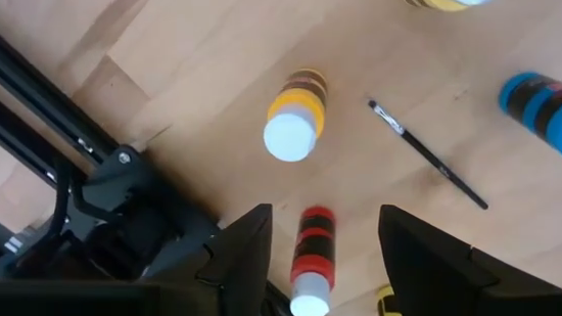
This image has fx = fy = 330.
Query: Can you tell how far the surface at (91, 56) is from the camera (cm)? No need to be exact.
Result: 27
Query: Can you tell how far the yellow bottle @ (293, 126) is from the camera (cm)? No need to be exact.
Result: 17
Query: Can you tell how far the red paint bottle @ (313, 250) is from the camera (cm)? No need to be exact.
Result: 25
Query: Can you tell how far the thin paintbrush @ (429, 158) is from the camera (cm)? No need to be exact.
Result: 26
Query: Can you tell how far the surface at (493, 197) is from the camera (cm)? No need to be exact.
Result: 27
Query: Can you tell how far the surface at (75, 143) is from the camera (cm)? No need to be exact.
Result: 29
